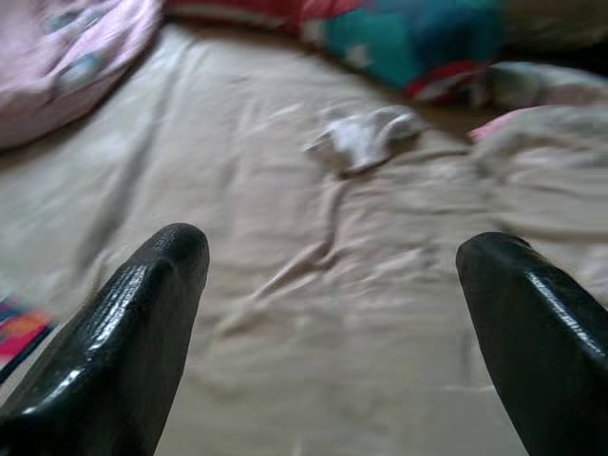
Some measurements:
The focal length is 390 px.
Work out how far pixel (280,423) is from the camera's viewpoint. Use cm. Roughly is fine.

30

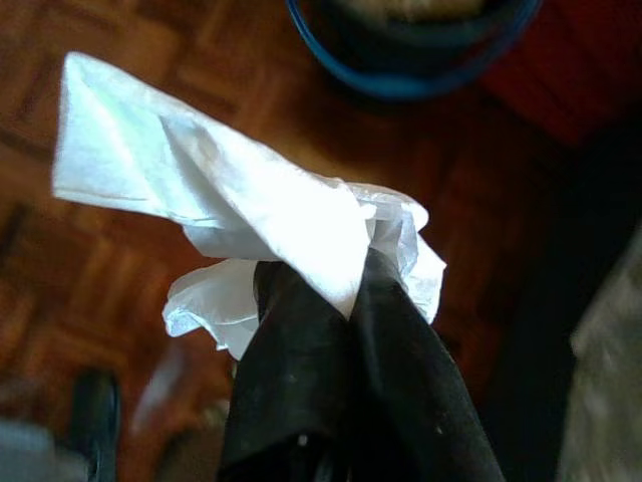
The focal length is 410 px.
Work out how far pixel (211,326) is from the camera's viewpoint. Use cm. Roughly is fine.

11

